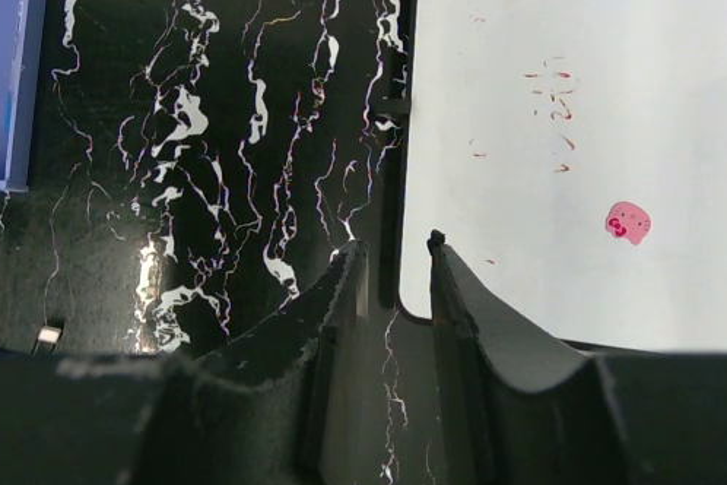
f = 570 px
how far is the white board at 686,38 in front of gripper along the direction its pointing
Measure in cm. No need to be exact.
23cm
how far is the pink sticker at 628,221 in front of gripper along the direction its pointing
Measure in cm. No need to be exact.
15cm
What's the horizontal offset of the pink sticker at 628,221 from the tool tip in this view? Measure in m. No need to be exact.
right 0.15m
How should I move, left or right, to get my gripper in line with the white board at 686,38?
right
